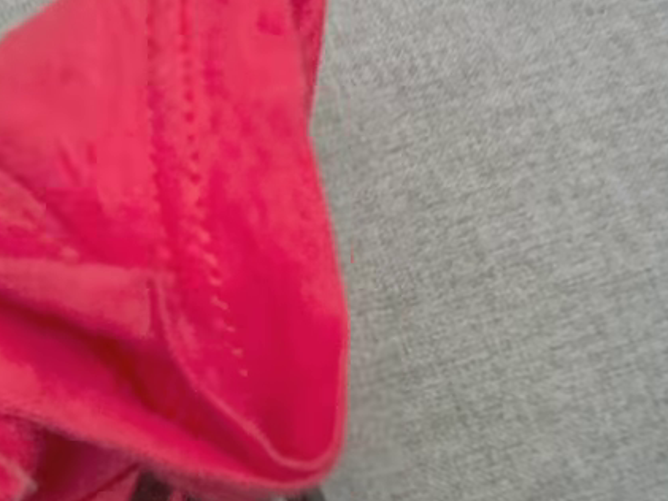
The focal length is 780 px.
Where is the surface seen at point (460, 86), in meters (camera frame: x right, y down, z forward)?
(0.023, -0.031, 0.159)

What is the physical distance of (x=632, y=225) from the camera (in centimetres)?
15.1

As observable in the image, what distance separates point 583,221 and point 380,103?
4.3cm

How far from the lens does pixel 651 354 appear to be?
0.469 ft

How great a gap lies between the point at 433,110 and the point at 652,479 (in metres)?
0.08

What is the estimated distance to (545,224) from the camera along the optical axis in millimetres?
150

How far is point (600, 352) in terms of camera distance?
14.2 cm

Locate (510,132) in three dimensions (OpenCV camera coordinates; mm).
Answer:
(32, -21, 156)

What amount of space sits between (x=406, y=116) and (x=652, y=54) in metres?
0.05

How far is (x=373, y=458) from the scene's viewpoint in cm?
13.3

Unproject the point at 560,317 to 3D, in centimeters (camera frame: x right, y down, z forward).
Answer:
(3.9, 1.2, 14.4)

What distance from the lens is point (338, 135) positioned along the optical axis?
0.502 ft

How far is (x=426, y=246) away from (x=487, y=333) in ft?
0.06

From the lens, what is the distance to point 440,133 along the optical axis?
0.507 ft

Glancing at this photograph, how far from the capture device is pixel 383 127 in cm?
15.4

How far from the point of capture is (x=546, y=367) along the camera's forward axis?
0.461 ft

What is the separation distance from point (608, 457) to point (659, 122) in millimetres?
64
